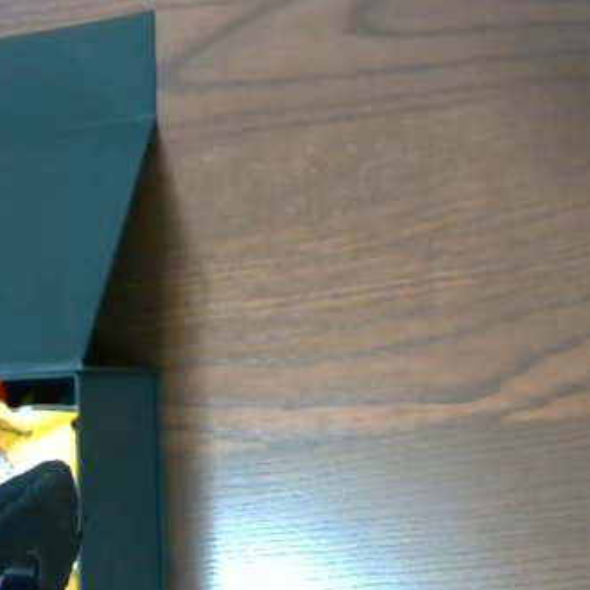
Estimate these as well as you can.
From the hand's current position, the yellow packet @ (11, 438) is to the left.
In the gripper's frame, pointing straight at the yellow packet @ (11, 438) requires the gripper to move down.
